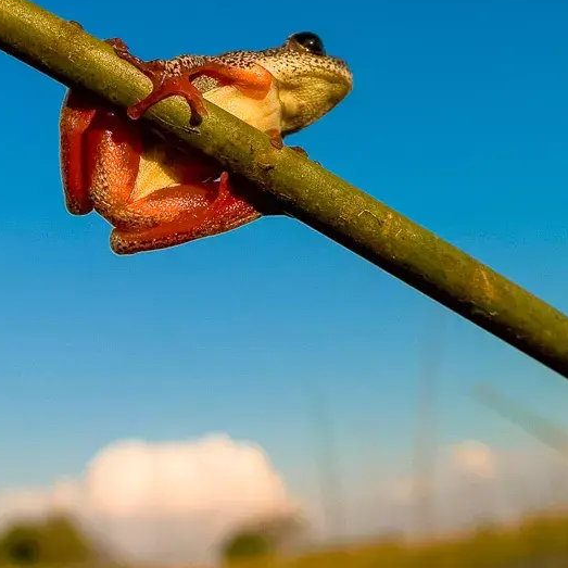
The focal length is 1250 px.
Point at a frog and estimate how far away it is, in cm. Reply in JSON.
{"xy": [174, 169], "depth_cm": 10.5}
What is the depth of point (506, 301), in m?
0.065
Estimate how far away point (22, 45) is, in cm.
6.5
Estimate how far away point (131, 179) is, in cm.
10.5
